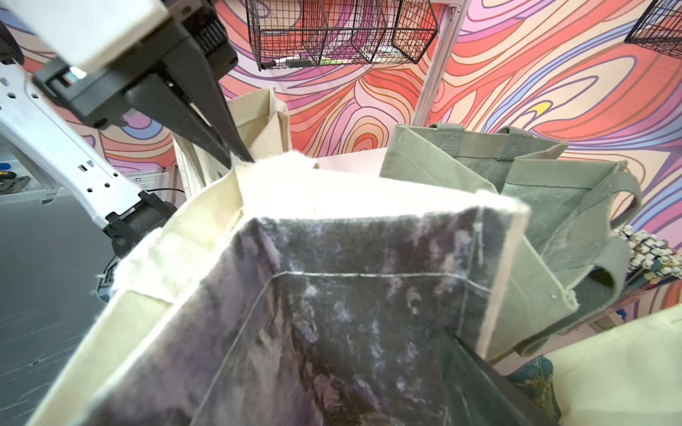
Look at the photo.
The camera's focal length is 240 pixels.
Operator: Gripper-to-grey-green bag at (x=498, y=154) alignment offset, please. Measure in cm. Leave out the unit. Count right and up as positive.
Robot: (+23.0, +0.8)
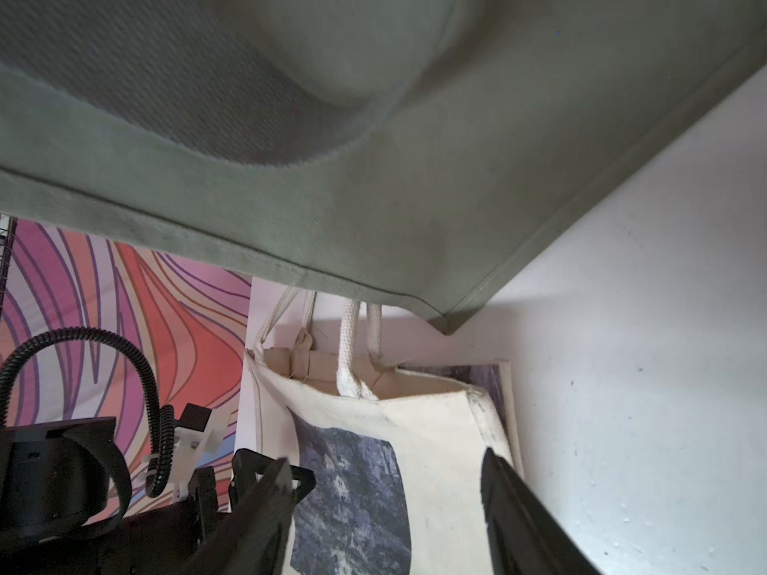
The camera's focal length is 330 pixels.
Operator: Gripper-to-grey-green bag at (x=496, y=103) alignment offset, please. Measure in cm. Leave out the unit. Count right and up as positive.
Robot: (+3.8, +9.2)
